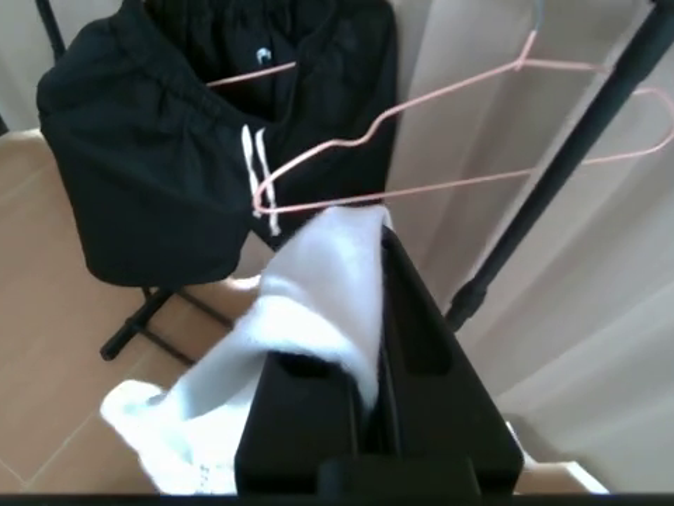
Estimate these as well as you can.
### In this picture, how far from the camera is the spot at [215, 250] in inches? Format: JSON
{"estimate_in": 30.0}

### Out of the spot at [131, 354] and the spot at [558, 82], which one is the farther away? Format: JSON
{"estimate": "spot at [131, 354]"}

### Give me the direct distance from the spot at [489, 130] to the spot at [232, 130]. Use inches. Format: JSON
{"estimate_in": 15.8}

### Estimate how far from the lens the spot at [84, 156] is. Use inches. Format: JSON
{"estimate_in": 19.1}

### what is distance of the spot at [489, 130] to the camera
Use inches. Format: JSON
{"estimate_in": 28.0}

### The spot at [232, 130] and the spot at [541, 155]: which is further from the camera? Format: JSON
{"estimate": "spot at [541, 155]"}

